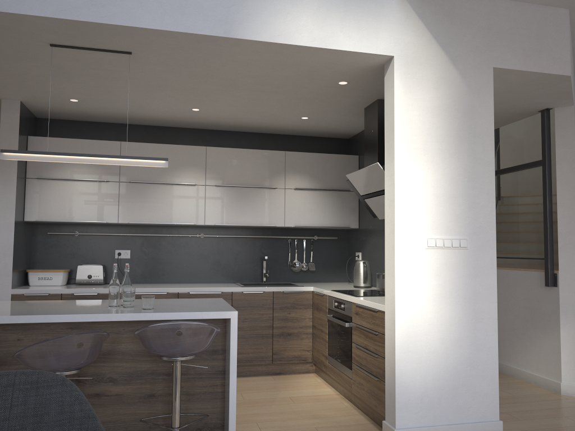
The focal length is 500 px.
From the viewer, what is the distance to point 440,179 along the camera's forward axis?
3.31m

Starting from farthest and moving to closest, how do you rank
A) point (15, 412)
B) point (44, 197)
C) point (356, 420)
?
point (44, 197) → point (356, 420) → point (15, 412)

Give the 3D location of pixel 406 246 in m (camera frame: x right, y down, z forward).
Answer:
(0.77, 0.20, 3.22)

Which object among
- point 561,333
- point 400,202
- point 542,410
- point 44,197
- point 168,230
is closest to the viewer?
point 400,202

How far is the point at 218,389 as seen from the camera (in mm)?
3073

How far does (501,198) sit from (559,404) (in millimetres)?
2000

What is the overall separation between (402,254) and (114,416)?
2.01 metres

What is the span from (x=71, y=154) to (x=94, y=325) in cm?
107

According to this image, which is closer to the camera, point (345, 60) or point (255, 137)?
point (345, 60)

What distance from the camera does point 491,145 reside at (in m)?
3.43

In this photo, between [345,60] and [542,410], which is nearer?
[345,60]

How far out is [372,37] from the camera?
3259mm

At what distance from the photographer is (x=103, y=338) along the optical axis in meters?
2.69

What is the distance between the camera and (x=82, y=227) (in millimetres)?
5003

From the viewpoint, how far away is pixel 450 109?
336 cm

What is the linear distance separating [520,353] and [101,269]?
413 centimetres

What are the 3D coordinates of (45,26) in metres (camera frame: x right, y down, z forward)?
(-1.41, -1.10, 2.90)

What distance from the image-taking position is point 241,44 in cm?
313

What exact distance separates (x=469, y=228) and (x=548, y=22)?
5.40 feet

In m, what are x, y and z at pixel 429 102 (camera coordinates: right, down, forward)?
(0.95, -0.75, 3.33)

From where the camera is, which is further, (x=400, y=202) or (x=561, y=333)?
(x=561, y=333)

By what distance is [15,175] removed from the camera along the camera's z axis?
14.2 ft

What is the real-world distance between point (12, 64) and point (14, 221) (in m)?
1.44
